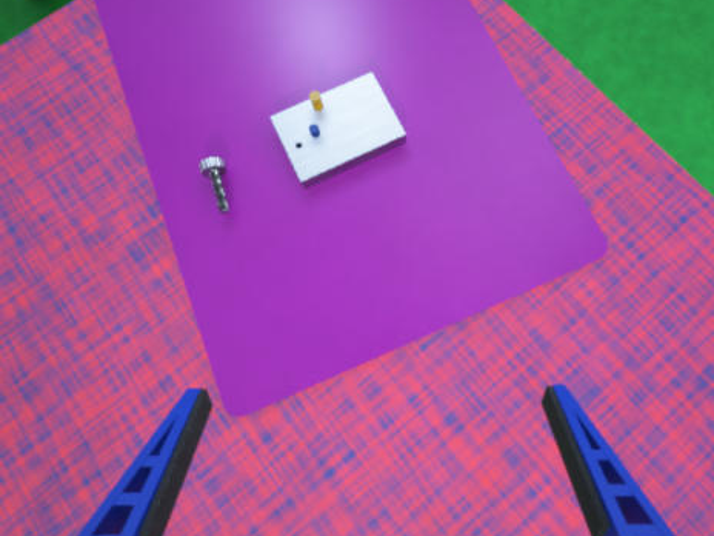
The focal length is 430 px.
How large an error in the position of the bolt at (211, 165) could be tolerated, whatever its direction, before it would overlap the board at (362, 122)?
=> 48 mm
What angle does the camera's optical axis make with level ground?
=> 76 deg
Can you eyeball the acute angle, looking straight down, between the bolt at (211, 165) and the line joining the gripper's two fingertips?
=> 72 deg
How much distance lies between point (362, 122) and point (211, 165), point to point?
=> 123 mm
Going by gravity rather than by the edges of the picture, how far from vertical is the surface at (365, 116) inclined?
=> 90 deg
